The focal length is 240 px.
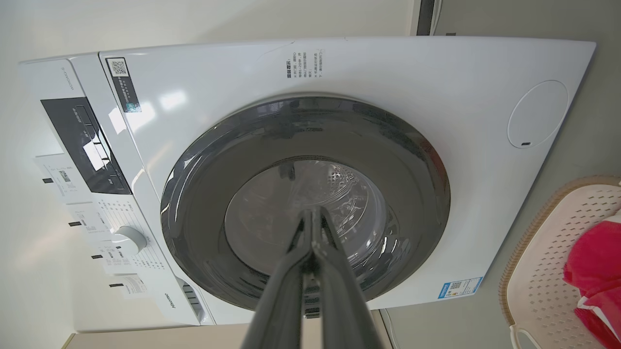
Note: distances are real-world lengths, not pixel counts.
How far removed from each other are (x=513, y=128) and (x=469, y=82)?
0.337 feet

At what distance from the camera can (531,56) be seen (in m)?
0.267

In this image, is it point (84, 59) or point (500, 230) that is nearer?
point (84, 59)

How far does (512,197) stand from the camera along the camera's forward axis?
37.9 cm

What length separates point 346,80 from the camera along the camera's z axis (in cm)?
28.0

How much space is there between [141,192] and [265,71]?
28.4 centimetres

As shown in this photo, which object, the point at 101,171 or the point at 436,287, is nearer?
the point at 101,171

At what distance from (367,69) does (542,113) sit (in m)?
0.250

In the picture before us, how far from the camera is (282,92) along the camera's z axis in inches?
11.29

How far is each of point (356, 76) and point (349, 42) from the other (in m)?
0.038

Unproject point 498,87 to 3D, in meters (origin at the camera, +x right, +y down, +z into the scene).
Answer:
(0.236, -0.109, 0.287)

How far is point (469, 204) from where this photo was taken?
38.9 centimetres

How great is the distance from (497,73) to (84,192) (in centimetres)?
64.8

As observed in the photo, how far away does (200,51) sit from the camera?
26.6 centimetres

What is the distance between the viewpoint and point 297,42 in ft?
0.865

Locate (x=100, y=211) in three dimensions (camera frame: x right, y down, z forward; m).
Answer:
(-0.368, 0.066, 0.401)

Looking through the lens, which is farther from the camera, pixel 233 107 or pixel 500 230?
pixel 500 230

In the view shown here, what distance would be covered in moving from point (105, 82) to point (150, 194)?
0.569 ft

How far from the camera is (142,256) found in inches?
17.92

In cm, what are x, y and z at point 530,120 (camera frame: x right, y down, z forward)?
(30.0, -7.3, 31.1)

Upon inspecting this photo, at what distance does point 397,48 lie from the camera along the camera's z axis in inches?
10.33
